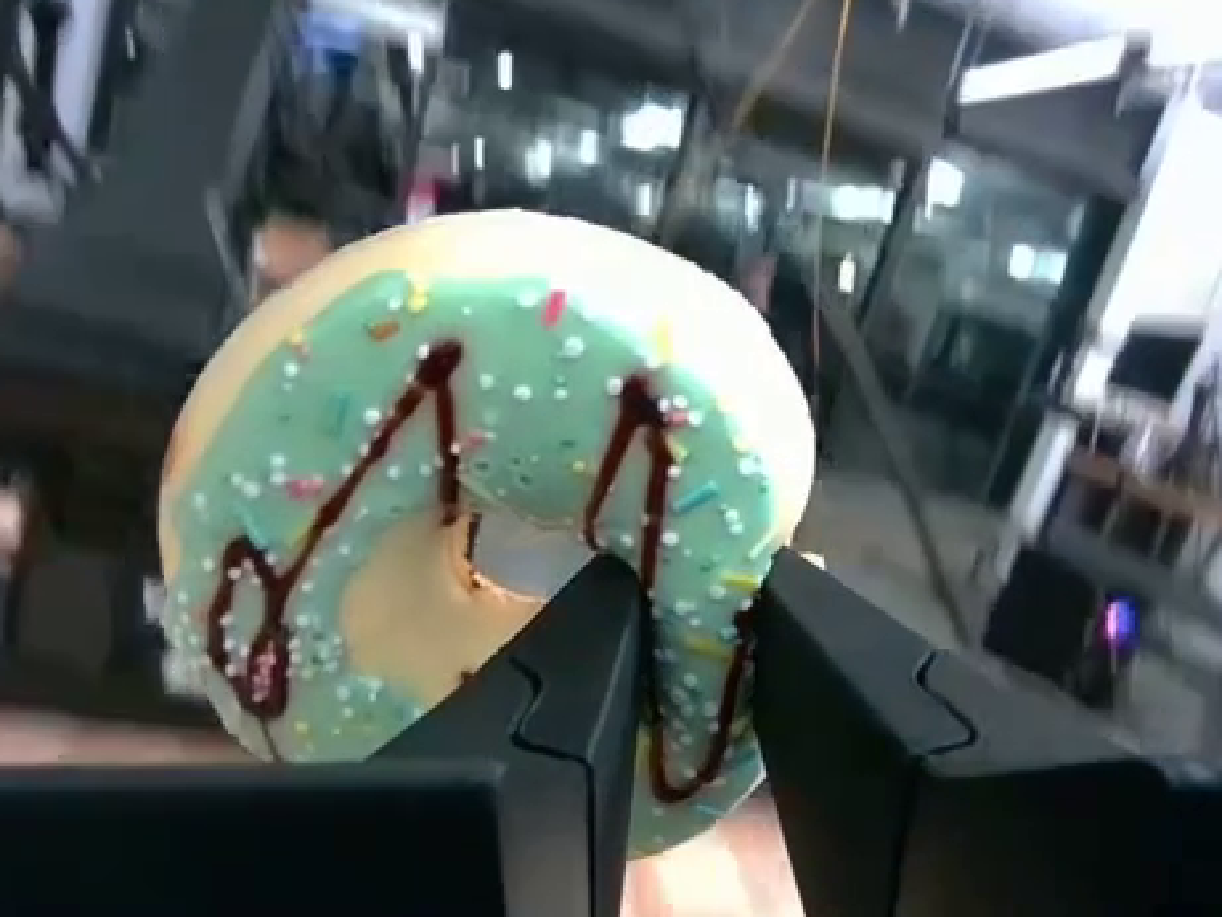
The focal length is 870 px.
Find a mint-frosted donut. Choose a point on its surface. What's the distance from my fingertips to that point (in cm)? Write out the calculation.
Where the fingertips would meet: pixel (711, 589), depth: about 10.9 cm
Mint-frosted donut: pixel (504, 364), depth: about 8.7 cm
Ahead = object depth - fingertip depth = 8.7 - 10.9 = -2.2 cm
Right of the fingertips: about -2.3 cm
Down from the fingertips: about -2.6 cm
Total distance = sqrt(ahead^2 + right^2 + down^2) = sqrt((-2.2)^2 + (-2.3)^2 + (-2.6)^2) = 4.1 cm
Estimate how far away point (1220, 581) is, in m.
2.92
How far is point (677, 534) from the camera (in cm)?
9.1
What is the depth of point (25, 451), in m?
0.29
